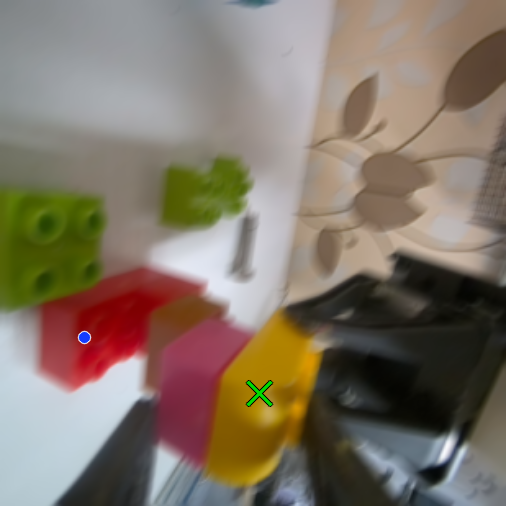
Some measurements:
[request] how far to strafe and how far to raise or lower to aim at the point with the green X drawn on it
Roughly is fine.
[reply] right by 1 centimeter, then up by 2 centimeters
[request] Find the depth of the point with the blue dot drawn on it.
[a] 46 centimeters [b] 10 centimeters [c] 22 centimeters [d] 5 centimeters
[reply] b
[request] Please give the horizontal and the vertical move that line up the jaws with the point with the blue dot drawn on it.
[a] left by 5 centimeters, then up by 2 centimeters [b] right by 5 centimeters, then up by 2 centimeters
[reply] a
